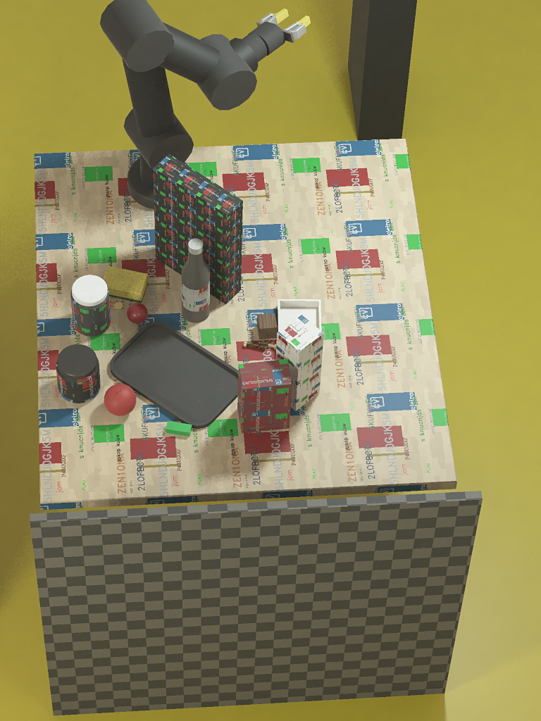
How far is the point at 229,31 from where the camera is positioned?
19.802 feet

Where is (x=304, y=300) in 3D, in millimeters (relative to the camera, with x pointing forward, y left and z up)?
(4692, -73, 129)

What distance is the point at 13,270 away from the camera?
217.71 inches

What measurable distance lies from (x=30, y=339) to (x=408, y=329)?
1141mm

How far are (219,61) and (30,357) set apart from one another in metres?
1.14

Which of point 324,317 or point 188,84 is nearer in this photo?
point 324,317

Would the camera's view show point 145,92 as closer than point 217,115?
Yes

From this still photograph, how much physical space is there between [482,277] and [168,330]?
3.865 ft

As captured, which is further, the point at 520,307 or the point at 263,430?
the point at 520,307

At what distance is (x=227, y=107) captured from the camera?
15.087 ft

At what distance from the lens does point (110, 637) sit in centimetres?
454.4

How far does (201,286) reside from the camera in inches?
180.34

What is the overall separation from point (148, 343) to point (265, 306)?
10.51 inches

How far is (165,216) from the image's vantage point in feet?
15.20

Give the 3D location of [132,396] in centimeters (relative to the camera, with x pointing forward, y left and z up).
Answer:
(450.3, 28.2, -7.4)

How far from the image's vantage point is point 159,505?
5.13m

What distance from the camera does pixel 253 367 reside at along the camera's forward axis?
441.9cm
